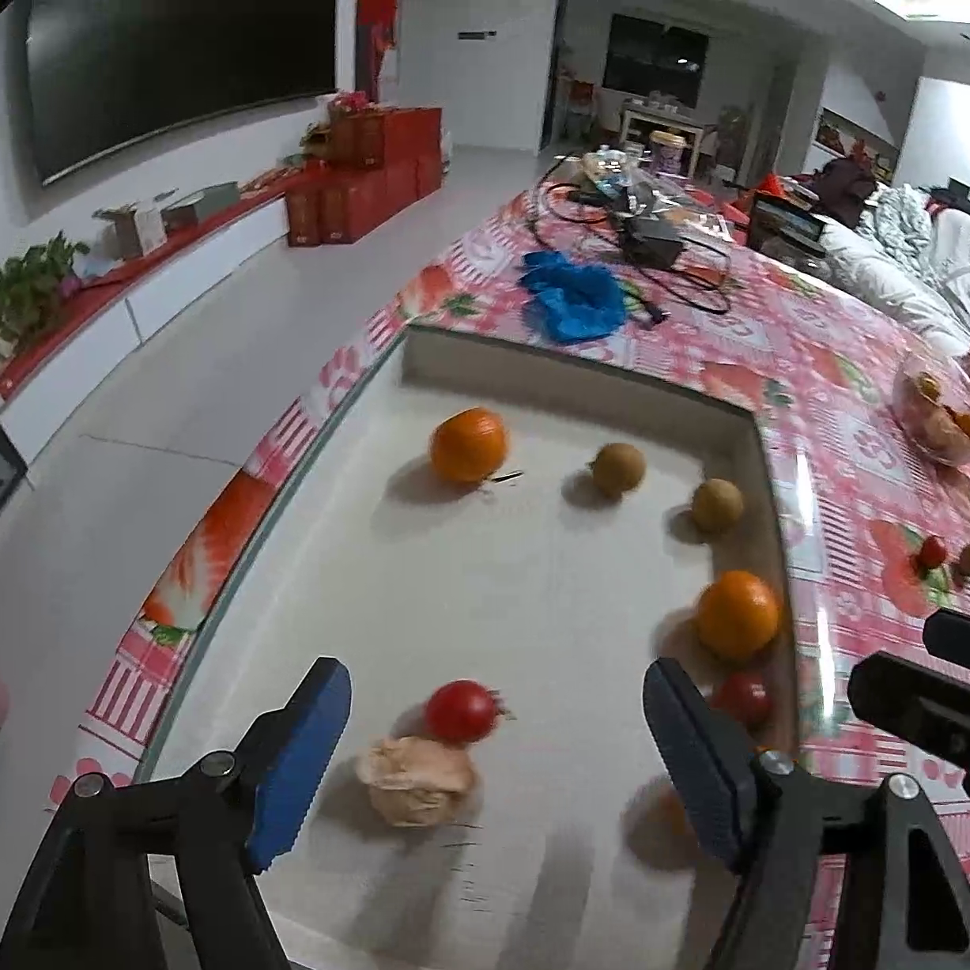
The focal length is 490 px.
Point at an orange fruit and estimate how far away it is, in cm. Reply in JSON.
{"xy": [469, 443], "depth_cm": 20.6}
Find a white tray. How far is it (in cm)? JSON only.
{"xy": [562, 904], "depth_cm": 12.7}
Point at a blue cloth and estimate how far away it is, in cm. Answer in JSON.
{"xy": [579, 297], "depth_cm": 34.7}
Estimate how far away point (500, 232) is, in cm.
42.3
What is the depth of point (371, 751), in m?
0.136
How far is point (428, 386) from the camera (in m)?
0.270
